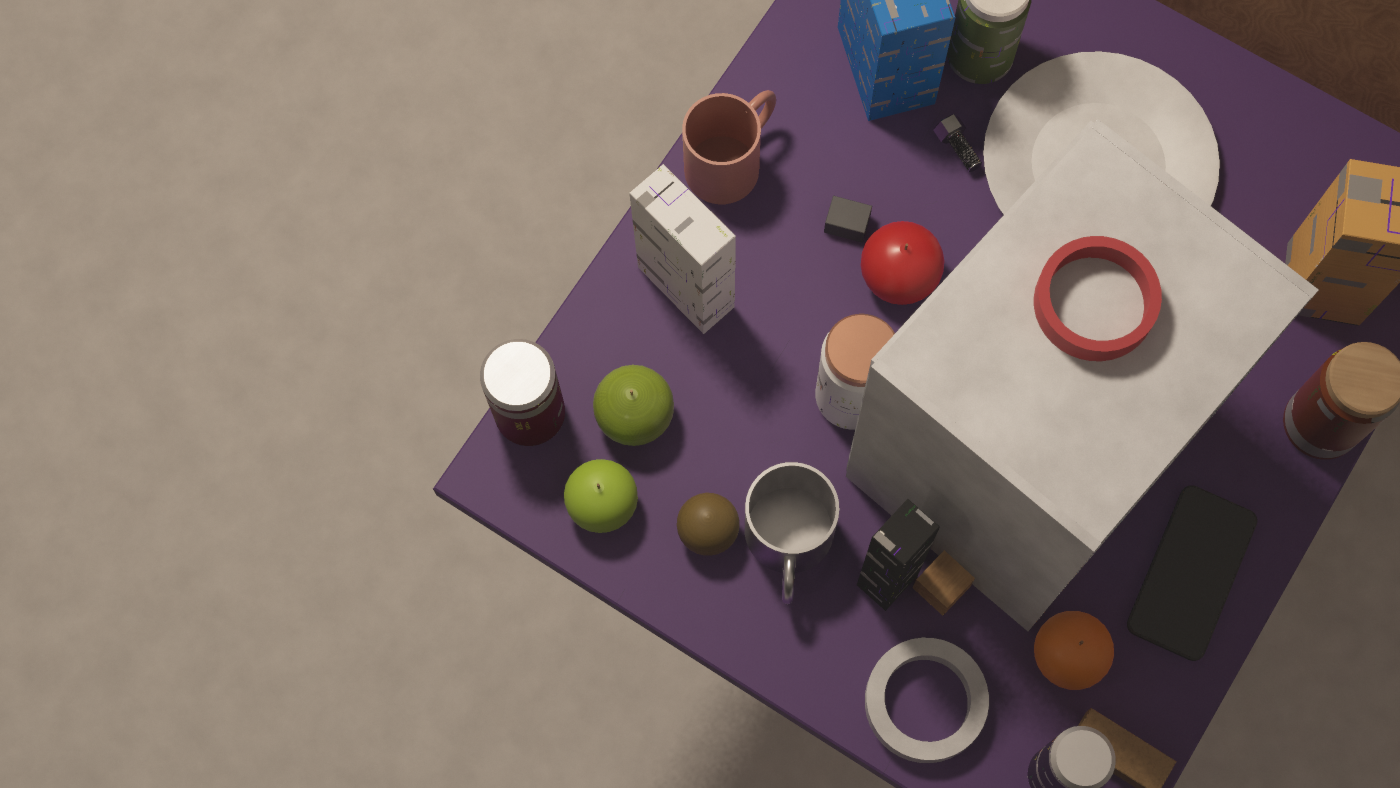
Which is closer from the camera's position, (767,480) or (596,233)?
(767,480)

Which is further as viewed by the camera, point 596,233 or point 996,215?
point 596,233

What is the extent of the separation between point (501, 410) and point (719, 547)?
0.751 ft

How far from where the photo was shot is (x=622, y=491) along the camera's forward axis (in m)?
1.745

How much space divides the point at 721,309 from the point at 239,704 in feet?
3.630

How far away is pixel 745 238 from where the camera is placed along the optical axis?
1874 millimetres

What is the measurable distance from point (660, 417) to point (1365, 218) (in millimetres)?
632

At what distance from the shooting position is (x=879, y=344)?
5.552 feet

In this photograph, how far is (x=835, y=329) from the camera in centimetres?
169.7

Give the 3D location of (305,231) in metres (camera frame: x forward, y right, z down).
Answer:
(2.791, -0.562, -0.231)

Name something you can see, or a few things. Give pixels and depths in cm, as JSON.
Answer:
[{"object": "block", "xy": [847, 219], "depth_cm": 185.2}]

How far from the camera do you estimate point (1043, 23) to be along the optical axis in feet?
6.359

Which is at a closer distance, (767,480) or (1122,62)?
(767,480)

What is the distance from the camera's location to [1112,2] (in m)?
1.944

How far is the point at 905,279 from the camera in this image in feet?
5.883

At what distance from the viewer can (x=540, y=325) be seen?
2.745 m

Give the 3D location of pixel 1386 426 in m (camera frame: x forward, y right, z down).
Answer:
(2.687, 0.941, 0.045)

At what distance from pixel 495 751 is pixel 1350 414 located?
1296mm
